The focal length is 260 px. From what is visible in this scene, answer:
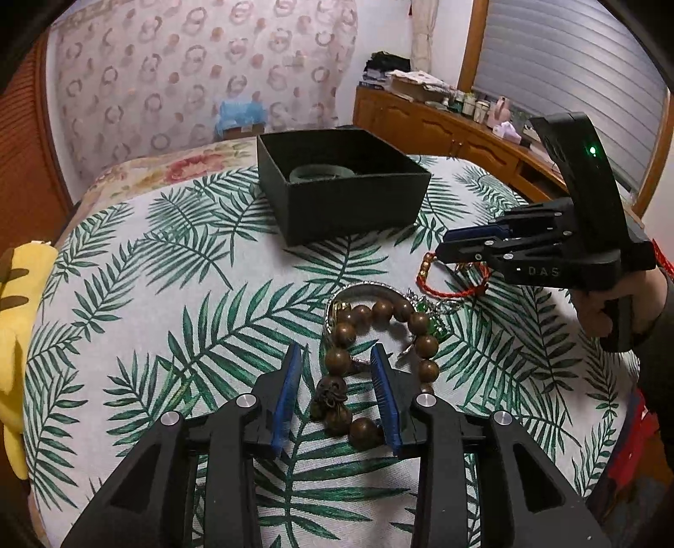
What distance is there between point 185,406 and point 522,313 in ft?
0.85

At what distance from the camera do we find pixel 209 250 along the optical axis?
0.19 m

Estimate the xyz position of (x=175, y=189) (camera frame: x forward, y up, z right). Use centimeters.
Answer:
(24.9, 11.6, -19.2)

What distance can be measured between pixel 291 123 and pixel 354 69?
29.70 inches

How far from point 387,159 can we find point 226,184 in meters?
0.18

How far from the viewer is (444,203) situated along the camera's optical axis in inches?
11.20

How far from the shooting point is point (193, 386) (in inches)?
4.84

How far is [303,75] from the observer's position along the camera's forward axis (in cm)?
149.4

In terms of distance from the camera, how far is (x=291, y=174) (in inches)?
10.24

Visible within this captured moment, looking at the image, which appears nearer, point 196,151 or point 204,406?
point 204,406

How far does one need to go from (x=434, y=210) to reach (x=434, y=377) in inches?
7.99

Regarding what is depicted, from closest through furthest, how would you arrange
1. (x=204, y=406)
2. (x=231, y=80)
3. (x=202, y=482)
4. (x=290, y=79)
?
(x=202, y=482) < (x=204, y=406) < (x=231, y=80) < (x=290, y=79)

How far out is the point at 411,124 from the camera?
1.46 m

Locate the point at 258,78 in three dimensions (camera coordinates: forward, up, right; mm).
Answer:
(1398, 1548, -586)

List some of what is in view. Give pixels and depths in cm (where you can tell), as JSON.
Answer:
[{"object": "yellow plush toy", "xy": [17, 337]}, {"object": "wooden cabinet", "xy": [442, 127], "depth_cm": 125.6}, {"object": "brown wooden bead bracelet", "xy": [381, 312]}, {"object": "red cord bracelet", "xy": [455, 291]}, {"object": "black box", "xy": [350, 211], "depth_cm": 19.8}]

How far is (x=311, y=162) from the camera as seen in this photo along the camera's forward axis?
276 millimetres

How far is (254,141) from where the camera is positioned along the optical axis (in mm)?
1093

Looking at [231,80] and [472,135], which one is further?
[231,80]
